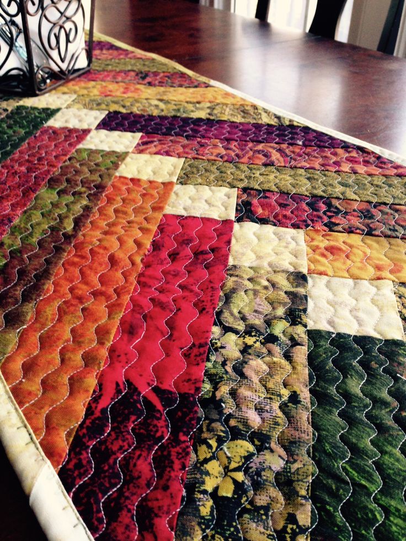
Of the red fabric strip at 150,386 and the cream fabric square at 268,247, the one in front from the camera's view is the red fabric strip.
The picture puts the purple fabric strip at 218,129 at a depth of 76.1 centimeters.
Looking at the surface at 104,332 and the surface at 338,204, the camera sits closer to the surface at 104,332.
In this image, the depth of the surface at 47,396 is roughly 45.0 centimeters.
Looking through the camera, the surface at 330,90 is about 80.8 centimeters away.
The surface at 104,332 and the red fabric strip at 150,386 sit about 5.6 centimeters from each other.
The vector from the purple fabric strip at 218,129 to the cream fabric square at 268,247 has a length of 22.3 centimeters.
